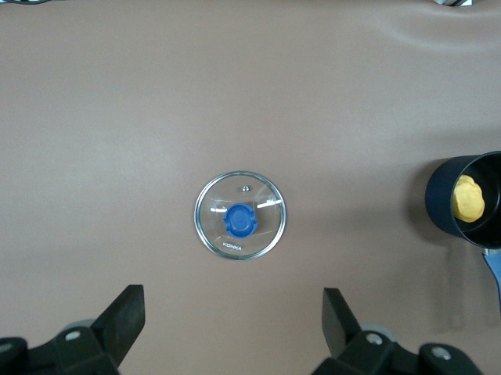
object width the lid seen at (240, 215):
7 inches
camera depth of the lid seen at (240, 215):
21 inches
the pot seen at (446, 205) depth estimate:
21 inches
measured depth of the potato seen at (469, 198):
21 inches
